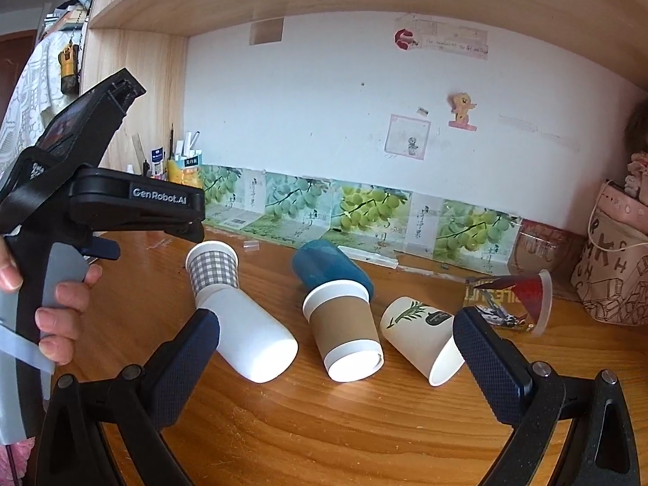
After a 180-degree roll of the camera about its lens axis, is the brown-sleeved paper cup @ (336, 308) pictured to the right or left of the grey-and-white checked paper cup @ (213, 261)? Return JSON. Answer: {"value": "left"}
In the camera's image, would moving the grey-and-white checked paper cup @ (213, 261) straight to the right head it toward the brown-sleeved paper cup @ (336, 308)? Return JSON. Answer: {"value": "yes"}
